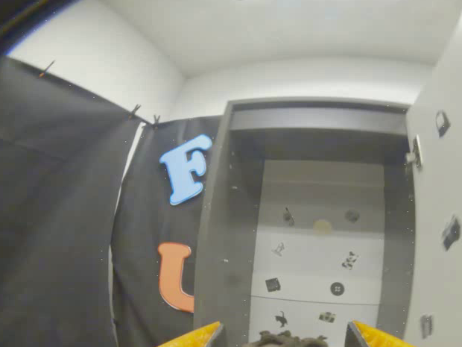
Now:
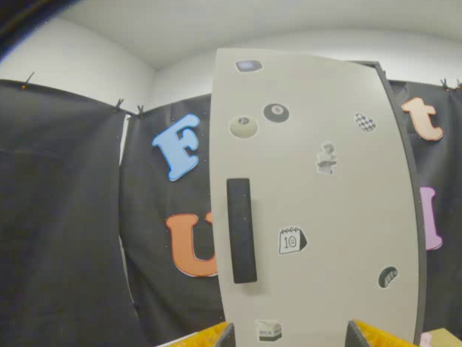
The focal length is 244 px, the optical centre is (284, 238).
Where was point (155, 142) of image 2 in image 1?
[163, 158]
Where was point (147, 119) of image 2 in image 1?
[161, 131]
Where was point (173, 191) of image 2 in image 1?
[172, 216]
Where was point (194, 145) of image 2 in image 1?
[201, 170]
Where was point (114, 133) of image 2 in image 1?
[124, 141]
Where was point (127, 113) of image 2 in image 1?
[143, 121]
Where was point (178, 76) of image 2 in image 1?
[205, 89]
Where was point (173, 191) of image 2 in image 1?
[171, 216]
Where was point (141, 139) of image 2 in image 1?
[150, 152]
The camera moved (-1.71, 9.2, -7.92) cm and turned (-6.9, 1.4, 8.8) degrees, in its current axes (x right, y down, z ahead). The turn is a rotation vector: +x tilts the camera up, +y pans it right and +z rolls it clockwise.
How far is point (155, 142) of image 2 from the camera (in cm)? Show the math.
Same point in image 1: (163, 158)
Lens distortion: too large to triangulate
Estimated depth ≈ 102.1 cm
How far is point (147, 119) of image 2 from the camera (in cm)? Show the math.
Same point in image 1: (161, 131)
Lens distortion: too large to triangulate
Estimated depth ≈ 104.0 cm
